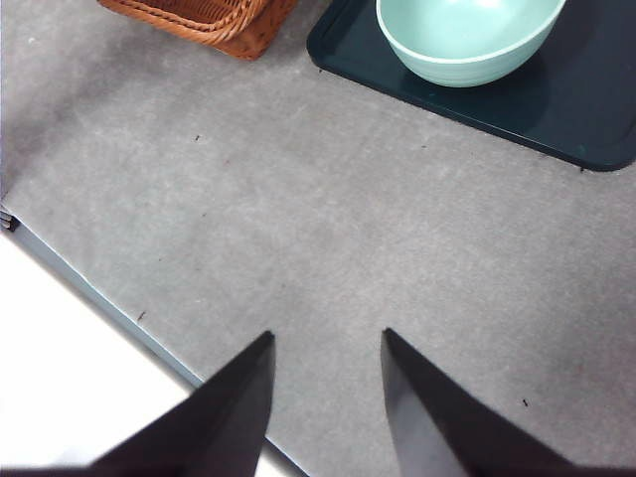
* **estimated 3D distance, the bowl at x=467, y=36 to the tray at x=587, y=110:** 10.6 centimeters
* **point x=612, y=283 observed depth:** 26.1 centimeters
* **distance camera to the bowl at x=467, y=36:** 34.3 centimeters
* **the tray at x=587, y=110 camera depth:** 29.6 centimeters
* **nearer of point x=254, y=157 and point x=213, y=360:** Point x=213, y=360
* **nearer to lens (point x=422, y=84 / point x=621, y=364):** Point x=621, y=364
